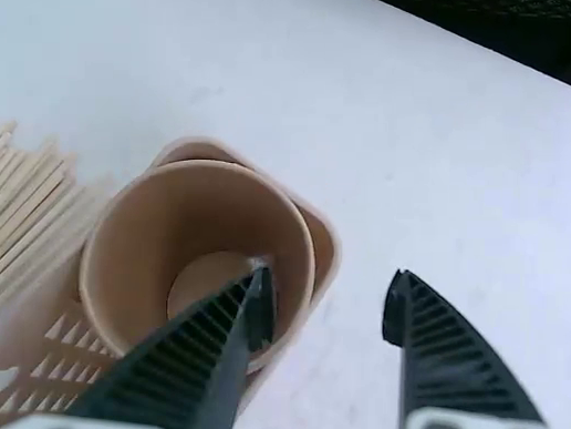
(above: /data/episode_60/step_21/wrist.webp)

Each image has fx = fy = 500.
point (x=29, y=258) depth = 328 mm
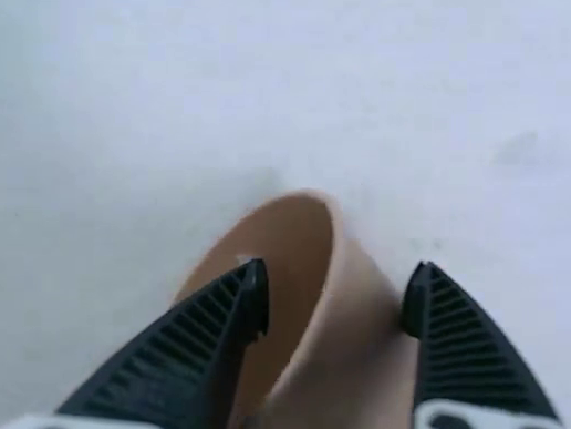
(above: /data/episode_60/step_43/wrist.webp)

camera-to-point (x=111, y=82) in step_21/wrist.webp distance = 375 mm
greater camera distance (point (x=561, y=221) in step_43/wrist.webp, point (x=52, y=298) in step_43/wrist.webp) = point (x=52, y=298) in step_43/wrist.webp
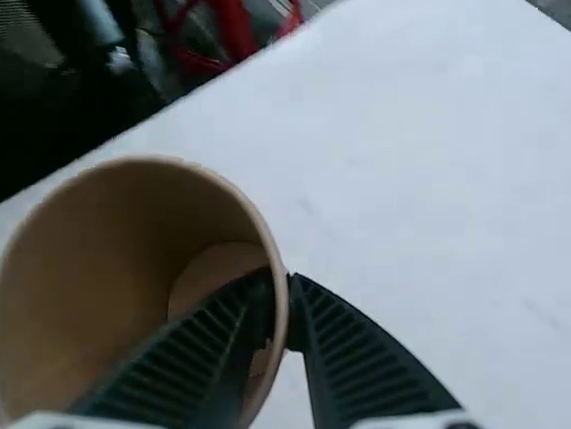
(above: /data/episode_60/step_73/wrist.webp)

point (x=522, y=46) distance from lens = 447 mm
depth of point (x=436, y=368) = 350 mm
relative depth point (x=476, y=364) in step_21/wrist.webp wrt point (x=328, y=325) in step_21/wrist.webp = -229 mm
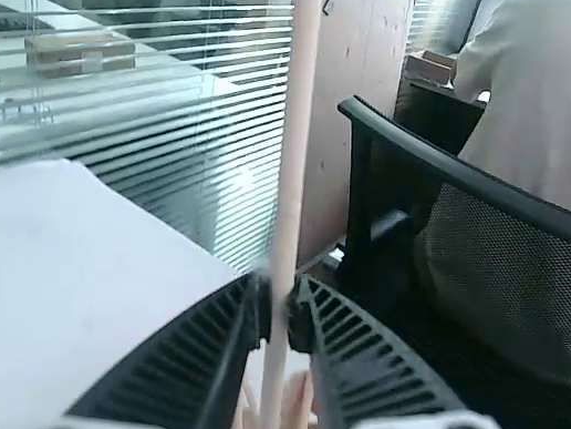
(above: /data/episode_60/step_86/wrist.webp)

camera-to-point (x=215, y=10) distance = 971 mm
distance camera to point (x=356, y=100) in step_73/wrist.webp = 454 mm
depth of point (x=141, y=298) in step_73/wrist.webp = 185 mm
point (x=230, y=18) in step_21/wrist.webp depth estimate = 400 mm
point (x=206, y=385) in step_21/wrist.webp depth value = 94 mm
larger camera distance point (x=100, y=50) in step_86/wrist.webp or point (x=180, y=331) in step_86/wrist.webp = point (x=100, y=50) in step_86/wrist.webp
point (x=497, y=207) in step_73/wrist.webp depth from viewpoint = 390 mm
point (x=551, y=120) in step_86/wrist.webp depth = 643 mm
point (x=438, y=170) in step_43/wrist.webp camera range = 157 mm
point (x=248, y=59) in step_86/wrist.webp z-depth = 1086 mm
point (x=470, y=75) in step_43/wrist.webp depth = 143 mm
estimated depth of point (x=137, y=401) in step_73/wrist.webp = 89 mm
